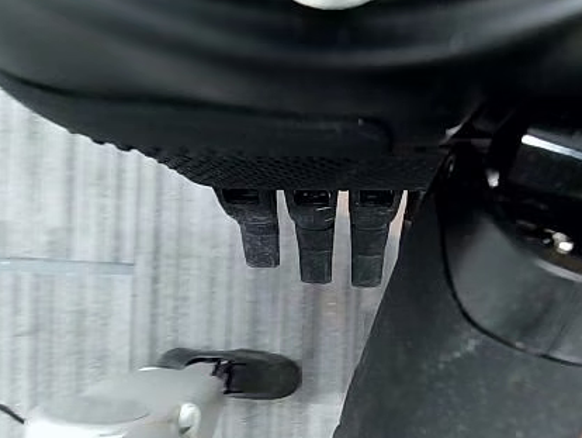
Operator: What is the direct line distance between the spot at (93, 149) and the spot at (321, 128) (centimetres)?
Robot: Approximately 61.0 cm
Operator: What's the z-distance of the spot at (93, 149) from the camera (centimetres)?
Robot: Approximately 61.0 cm
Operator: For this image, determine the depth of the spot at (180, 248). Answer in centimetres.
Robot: Approximately 59.4 cm
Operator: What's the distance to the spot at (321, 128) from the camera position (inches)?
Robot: Approximately 2.3 in
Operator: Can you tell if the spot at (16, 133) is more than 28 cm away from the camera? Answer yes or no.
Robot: Yes
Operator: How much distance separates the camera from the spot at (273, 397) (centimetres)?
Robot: Approximately 56.4 cm
